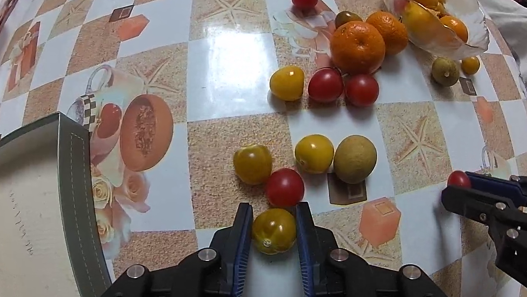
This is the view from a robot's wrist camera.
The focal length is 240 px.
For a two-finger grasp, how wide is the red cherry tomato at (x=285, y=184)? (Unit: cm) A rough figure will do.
The red cherry tomato at (x=285, y=184): about 2 cm.
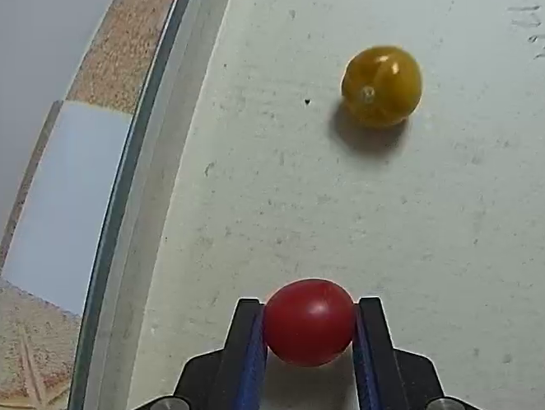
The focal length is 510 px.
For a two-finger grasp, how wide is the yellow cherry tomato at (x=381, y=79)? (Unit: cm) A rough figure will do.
The yellow cherry tomato at (x=381, y=79): about 2 cm.
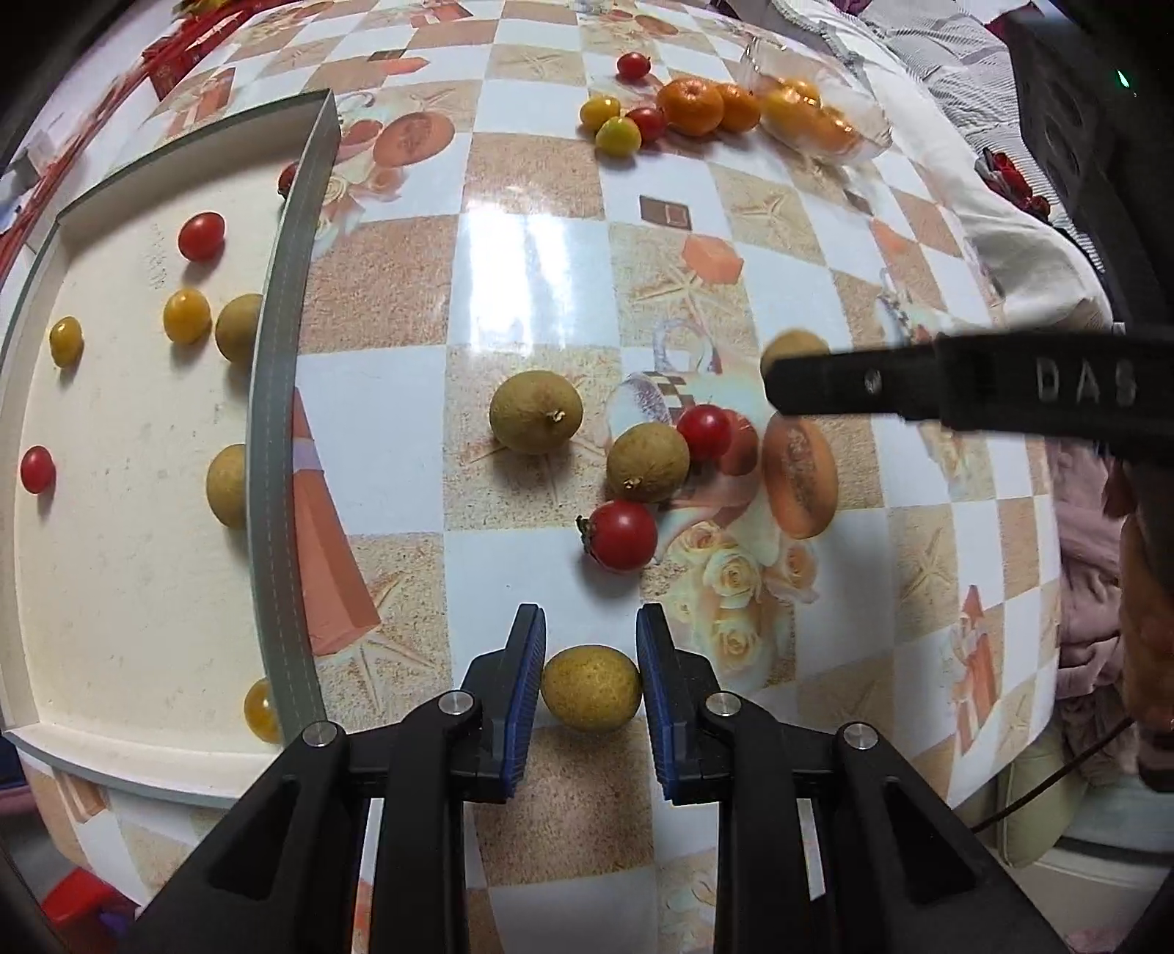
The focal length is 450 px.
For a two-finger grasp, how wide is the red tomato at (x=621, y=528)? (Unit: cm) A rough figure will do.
The red tomato at (x=621, y=528): about 2 cm.
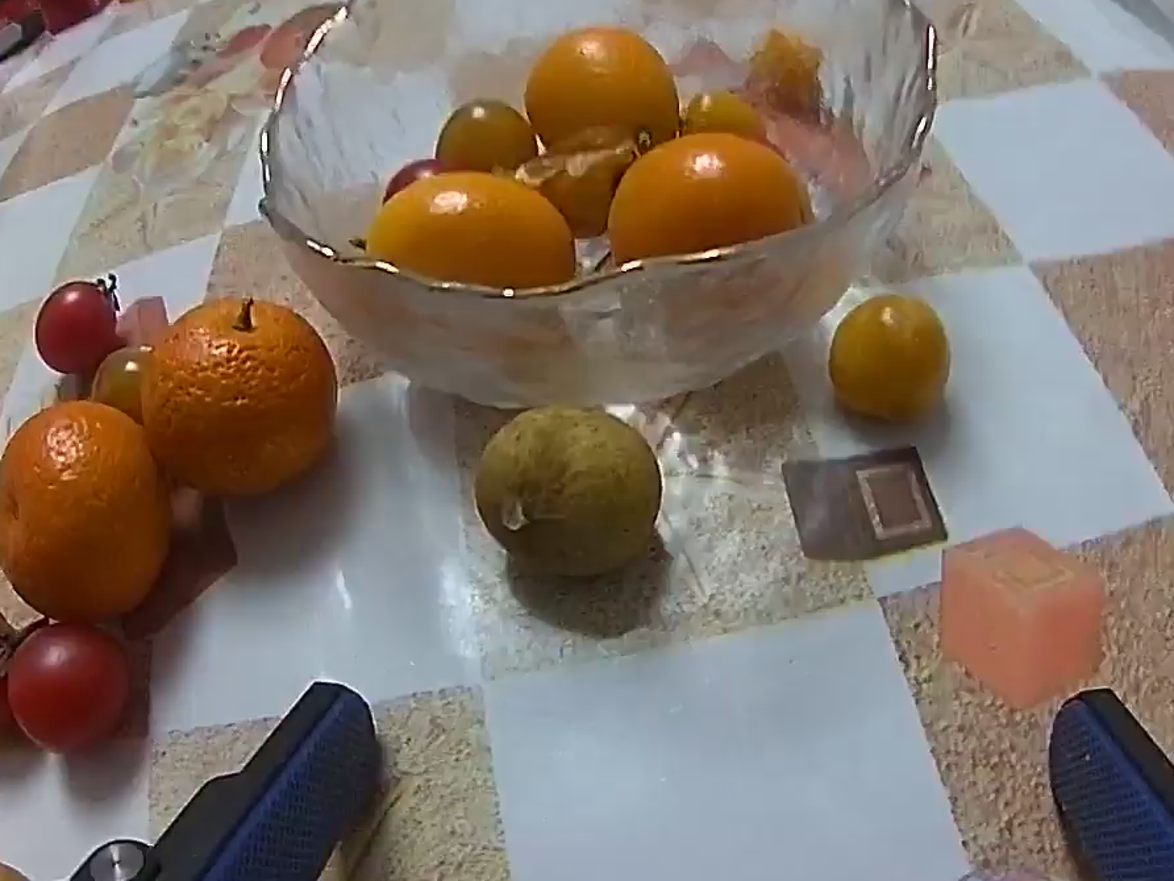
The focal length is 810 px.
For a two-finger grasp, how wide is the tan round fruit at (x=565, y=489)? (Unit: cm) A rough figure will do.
The tan round fruit at (x=565, y=489): about 3 cm.
